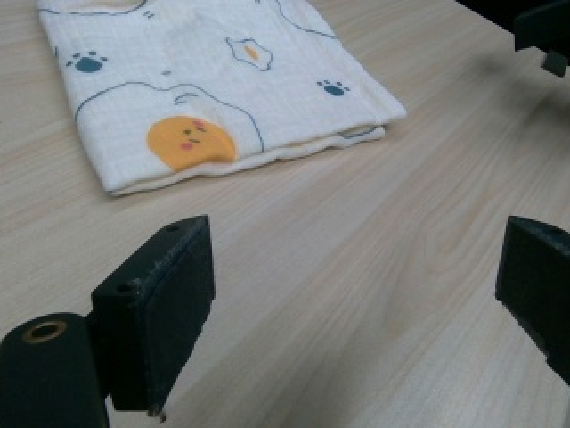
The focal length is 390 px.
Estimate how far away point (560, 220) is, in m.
0.213
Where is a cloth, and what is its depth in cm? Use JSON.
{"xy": [203, 81], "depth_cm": 18.9}
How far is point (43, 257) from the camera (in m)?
0.130
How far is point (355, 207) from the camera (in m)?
0.180
